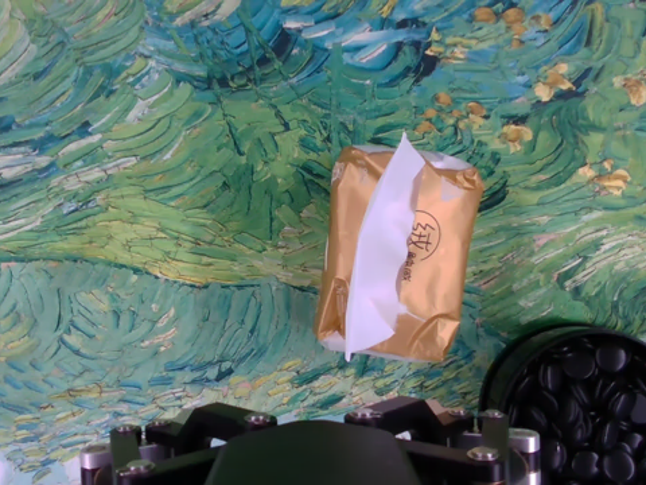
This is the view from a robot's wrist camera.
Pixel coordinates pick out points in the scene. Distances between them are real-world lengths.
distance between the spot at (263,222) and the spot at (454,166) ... 13.9 cm
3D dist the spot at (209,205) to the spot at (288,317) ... 9.9 cm
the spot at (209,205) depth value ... 43.7 cm
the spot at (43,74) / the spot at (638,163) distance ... 43.1 cm
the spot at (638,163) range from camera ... 44.5 cm
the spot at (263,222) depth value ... 43.8 cm
